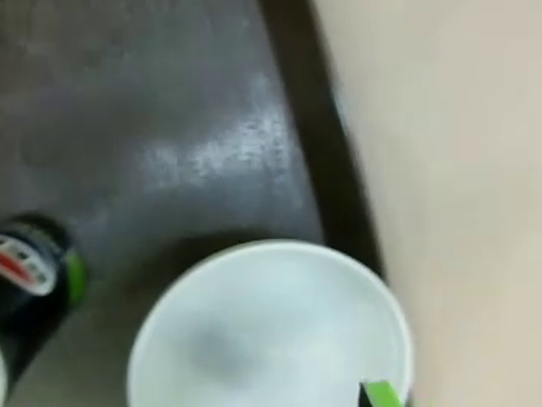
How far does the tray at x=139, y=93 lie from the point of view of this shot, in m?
roughly 0.237 metres
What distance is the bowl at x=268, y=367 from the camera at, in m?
roughly 0.253 metres
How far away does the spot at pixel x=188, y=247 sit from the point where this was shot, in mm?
roughly 249 millimetres
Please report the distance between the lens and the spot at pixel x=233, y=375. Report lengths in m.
roughly 0.253 metres
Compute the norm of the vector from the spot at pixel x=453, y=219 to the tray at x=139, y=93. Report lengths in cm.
roughly 16.2 centimetres
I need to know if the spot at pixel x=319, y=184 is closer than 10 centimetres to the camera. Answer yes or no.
no
